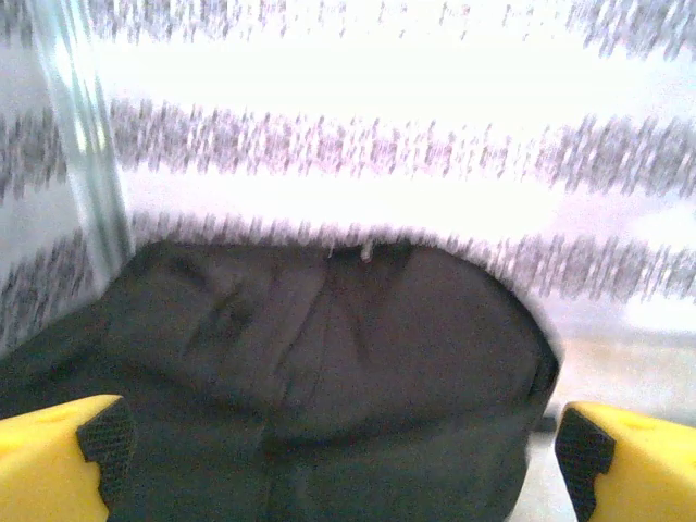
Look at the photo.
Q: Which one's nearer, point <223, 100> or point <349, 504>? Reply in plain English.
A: It's point <349, 504>.
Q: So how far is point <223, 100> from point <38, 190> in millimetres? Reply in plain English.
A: 212 mm or so.
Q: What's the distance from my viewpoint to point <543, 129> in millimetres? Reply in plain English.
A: Approximately 445 mm.
